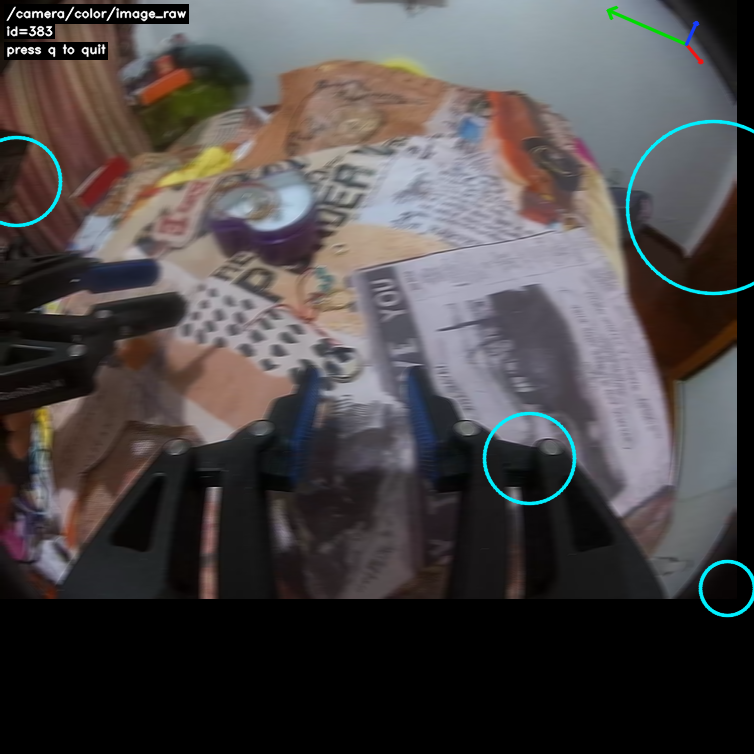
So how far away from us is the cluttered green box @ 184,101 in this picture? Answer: That's 39.2 inches.
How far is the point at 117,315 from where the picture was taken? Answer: The camera is 3.8 inches from the point at 117,315.
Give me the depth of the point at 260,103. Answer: Close to 53.3 inches.
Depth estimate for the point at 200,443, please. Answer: That's 4.6 inches.
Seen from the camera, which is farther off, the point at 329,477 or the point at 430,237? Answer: It would be the point at 430,237.
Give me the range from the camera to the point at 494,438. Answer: 2.8 inches, roughly.
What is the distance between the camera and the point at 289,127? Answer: 20.5 inches, roughly.
